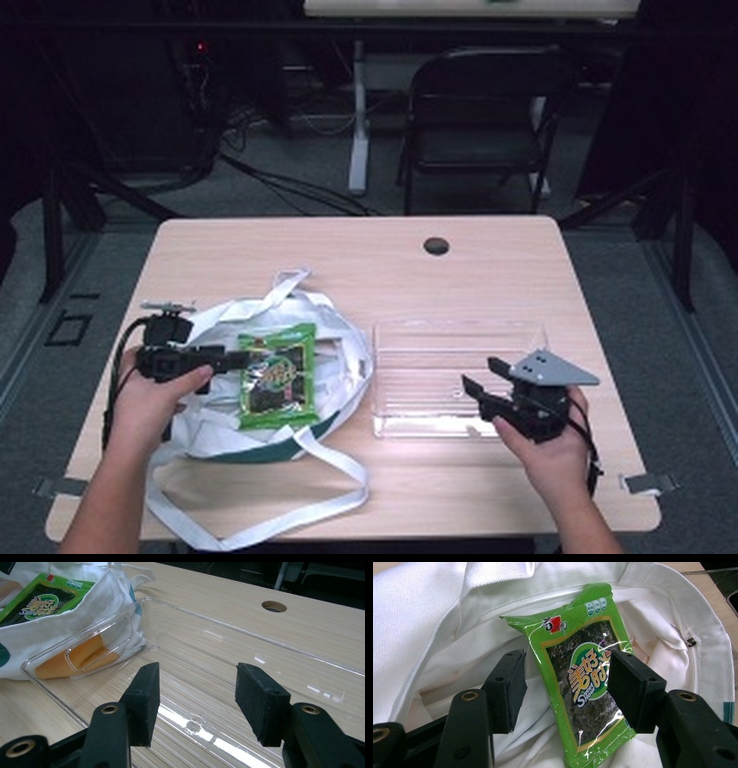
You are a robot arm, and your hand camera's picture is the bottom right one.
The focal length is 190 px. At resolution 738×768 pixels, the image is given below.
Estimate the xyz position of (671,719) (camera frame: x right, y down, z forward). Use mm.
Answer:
(43, 20, 68)

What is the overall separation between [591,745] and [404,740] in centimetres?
13.1

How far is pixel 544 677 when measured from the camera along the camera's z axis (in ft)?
0.44

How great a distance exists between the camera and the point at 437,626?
0.329 ft

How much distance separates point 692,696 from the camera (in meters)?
0.07

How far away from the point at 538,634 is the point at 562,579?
6.7 cm

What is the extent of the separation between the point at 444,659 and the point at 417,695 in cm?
4.0

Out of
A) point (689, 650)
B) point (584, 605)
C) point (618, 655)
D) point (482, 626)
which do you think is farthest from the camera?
point (689, 650)

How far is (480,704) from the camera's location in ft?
0.22

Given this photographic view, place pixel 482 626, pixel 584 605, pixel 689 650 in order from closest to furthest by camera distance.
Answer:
pixel 482 626
pixel 584 605
pixel 689 650

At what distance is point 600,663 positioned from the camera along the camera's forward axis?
0.17 meters

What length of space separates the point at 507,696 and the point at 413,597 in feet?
0.33

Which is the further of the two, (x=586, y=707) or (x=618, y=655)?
(x=586, y=707)

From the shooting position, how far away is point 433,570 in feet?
0.41

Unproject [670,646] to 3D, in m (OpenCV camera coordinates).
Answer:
(0.125, -0.019, 0.201)

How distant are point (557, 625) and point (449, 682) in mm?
99

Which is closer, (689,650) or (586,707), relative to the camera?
(586,707)

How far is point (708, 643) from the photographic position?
7.56 inches

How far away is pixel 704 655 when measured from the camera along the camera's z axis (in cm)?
19.3

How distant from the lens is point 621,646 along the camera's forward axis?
181 mm

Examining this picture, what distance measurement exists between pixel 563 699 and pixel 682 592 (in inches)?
6.47

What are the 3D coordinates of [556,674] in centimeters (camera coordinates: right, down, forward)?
(0.1, 0.7, 14.1)

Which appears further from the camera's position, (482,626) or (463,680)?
(463,680)
